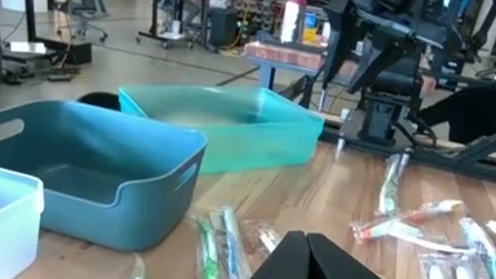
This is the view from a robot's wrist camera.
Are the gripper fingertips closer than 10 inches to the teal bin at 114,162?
No

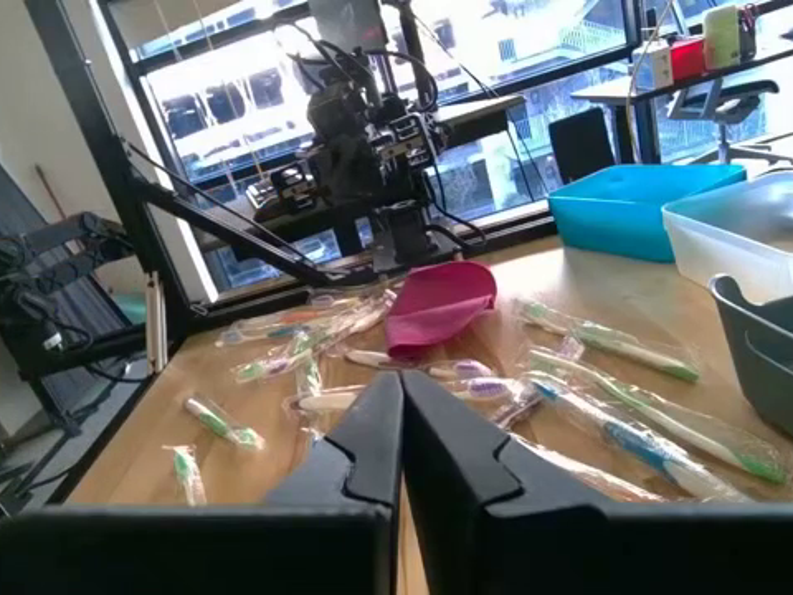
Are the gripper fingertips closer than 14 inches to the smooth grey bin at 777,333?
Yes

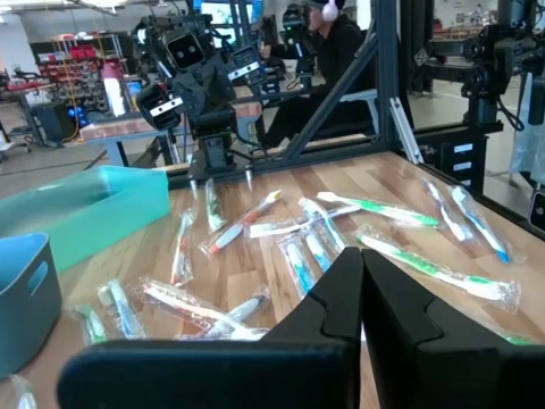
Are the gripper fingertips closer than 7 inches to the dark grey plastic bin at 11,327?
No

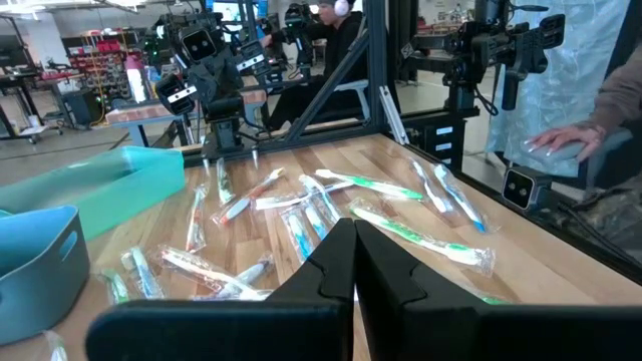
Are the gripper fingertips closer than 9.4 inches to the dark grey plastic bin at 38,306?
No

